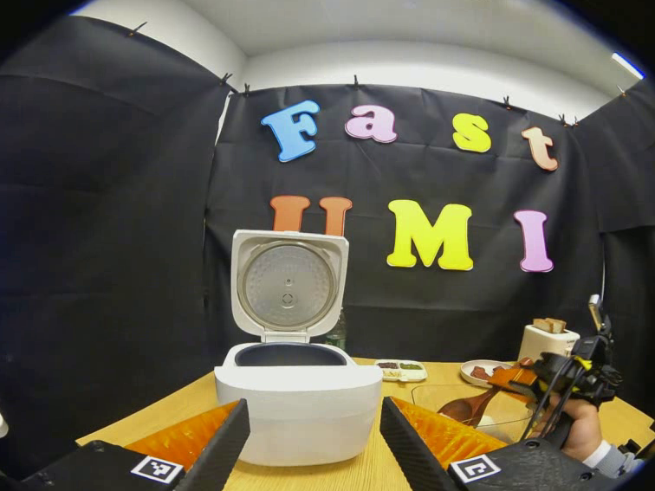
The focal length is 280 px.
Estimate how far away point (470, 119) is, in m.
1.002
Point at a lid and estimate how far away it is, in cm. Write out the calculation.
Location: (288, 264)
Edge pixels: (230, 284), (343, 289)
Size in the image = sqrt((343 - 230)^2 + (289 - 284)^2) = 113 px
Actual size: about 22.3 cm
Distance from the camera = focal length * actual size / size in the image = 280 * 22.3 / 113 = 55.3 cm
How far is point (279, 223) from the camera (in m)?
1.120
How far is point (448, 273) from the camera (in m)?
1.016
